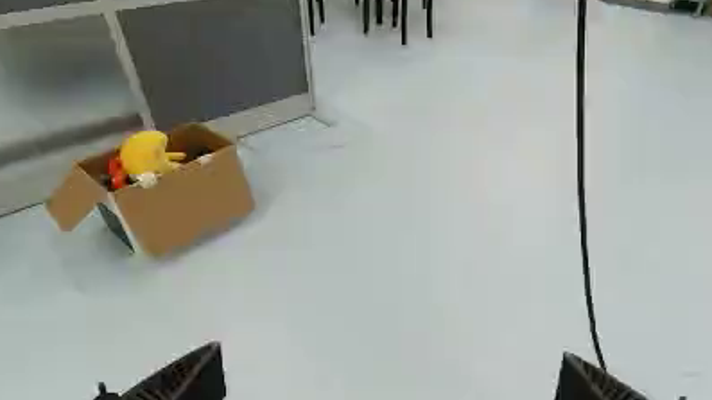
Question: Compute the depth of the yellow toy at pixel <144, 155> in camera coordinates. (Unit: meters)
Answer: 1.439 m

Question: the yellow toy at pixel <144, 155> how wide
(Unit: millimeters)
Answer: 180 mm

